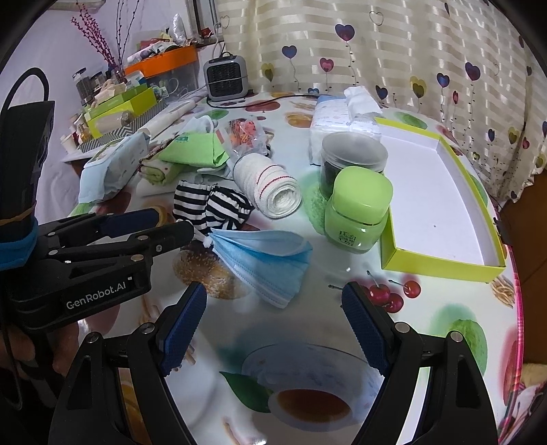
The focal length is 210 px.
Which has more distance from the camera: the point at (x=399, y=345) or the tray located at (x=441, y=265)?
My answer is the tray located at (x=441, y=265).
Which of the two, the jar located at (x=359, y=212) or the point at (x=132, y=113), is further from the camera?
The more distant is the point at (x=132, y=113).
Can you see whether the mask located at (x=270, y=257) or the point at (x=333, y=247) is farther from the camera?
Farther: the point at (x=333, y=247)
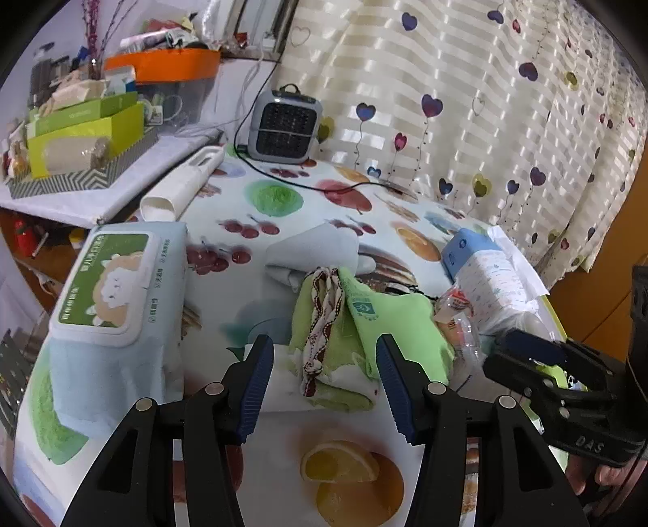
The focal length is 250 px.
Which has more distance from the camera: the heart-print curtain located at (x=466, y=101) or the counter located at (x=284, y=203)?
My answer is the heart-print curtain.
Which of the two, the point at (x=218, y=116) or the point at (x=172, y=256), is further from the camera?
The more distant is the point at (x=218, y=116).
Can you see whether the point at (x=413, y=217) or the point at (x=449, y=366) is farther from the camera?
Farther: the point at (x=413, y=217)
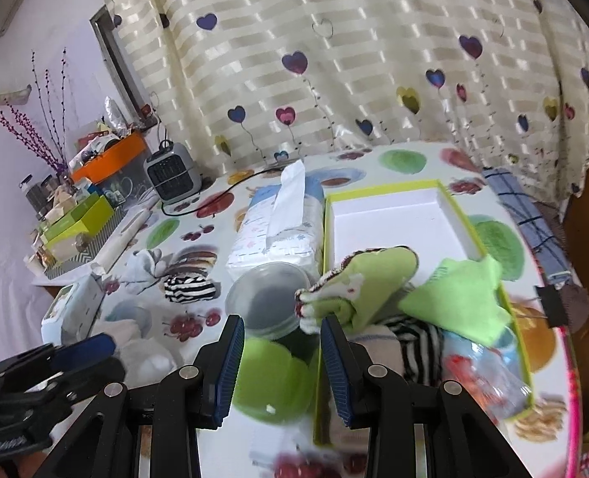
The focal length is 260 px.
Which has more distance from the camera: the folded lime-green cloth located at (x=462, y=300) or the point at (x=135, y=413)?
My answer is the folded lime-green cloth located at (x=462, y=300).
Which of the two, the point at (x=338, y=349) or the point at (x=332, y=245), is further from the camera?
The more distant is the point at (x=332, y=245).
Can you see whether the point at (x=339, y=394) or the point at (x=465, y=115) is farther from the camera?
Farther: the point at (x=465, y=115)
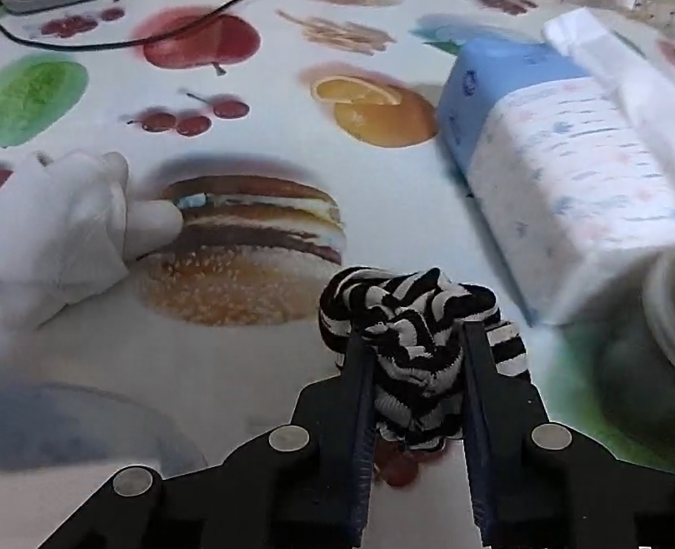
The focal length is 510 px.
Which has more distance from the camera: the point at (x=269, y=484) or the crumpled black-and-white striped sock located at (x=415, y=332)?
My answer is the crumpled black-and-white striped sock located at (x=415, y=332).
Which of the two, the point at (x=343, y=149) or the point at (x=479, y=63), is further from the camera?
The more distant is the point at (x=343, y=149).
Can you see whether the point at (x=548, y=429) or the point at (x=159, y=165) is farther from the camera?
Farther: the point at (x=159, y=165)
